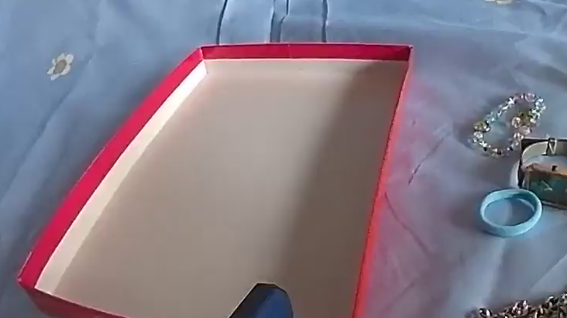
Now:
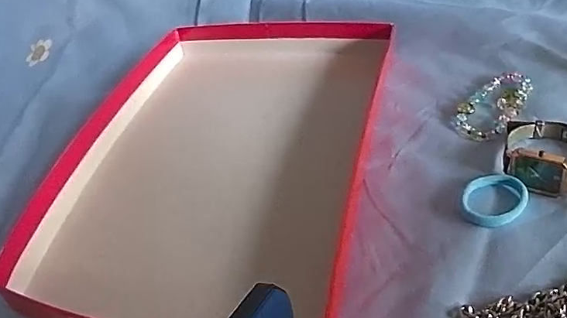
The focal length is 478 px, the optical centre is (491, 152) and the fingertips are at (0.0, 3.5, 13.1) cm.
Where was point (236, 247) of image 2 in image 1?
[263, 256]
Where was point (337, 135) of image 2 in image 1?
[359, 151]
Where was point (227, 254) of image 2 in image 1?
[254, 261]
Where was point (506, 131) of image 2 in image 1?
[521, 148]
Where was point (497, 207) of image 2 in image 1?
[512, 218]
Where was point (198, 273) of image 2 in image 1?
[227, 279]
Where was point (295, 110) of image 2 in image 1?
[318, 127]
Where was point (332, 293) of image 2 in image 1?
[358, 298]
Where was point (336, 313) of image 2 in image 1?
[360, 317]
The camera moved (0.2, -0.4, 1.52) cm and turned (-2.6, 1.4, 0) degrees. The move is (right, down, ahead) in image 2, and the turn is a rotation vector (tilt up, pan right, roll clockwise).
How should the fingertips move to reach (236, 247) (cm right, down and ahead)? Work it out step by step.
Same point in image 1: (263, 256)
Lens distortion: too large to triangulate
Estimated depth ≈ 22.2 cm
Right of the camera ≈ -13.4 cm
Down from the camera ≈ 5.0 cm
Offset = (right, down, depth) - fingertips = (-13.4, 5.0, 22.2) - (0.0, 3.5, 13.1) = (-13.4, 1.5, 9.1) cm
Is that point where the fingertips would close? no
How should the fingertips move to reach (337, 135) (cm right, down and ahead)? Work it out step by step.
Same point in image 1: (359, 151)
Lens distortion: small
With the camera's turn undone = (359, 151) rotated by (2.6, -1.4, 0) degrees = (346, 129)
Parallax in x = 346 - 337 = 9 px, too small to triangulate
Estimated depth ≈ 29.7 cm
Right of the camera ≈ -9.9 cm
Down from the camera ≈ -1.1 cm
Offset = (right, down, depth) - fingertips = (-9.9, -1.1, 29.7) - (0.0, 3.5, 13.1) = (-9.9, -4.6, 16.6) cm
Is that point where the fingertips would close? no
